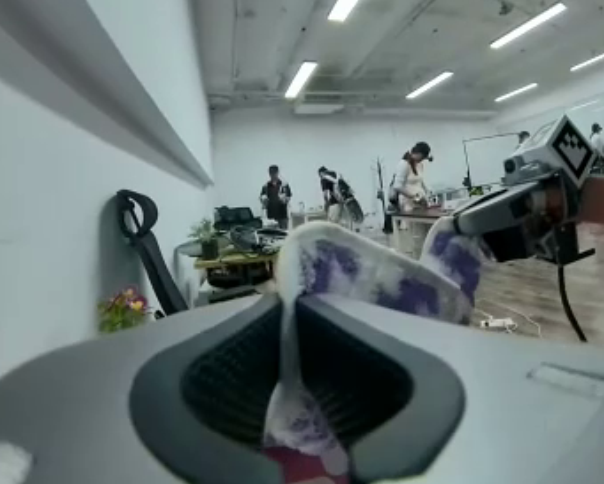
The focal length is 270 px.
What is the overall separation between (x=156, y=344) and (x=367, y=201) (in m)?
5.807

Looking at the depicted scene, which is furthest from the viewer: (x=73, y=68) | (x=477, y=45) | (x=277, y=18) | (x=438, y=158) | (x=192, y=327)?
(x=438, y=158)

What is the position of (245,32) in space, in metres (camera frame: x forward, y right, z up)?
(2.697, -0.729, 2.675)

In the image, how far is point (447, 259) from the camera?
272 millimetres

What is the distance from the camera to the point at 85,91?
21.77 inches

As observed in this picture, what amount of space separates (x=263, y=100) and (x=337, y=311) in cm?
544.3

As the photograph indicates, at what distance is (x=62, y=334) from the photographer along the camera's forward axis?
1.599 ft

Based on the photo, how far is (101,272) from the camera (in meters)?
0.717

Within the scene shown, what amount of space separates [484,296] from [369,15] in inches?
141.40

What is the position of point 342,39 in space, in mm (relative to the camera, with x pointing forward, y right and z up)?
(3214, 676, 2966)

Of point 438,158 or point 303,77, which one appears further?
point 438,158

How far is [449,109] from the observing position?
17.222 ft

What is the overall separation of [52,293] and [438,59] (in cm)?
595.9

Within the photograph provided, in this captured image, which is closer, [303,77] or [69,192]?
[69,192]

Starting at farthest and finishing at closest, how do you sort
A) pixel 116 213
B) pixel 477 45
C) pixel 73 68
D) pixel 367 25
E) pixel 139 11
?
pixel 477 45 → pixel 367 25 → pixel 116 213 → pixel 139 11 → pixel 73 68

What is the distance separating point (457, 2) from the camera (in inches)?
94.47

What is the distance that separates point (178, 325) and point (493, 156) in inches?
225.14

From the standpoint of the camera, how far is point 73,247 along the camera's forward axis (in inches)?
22.15

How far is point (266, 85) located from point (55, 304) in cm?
497.2

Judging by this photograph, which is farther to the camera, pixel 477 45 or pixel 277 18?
pixel 477 45

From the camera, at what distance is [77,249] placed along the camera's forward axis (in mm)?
581

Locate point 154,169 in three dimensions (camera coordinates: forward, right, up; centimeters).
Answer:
(137.7, -85.6, 38.6)

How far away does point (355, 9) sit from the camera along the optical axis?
2535 millimetres
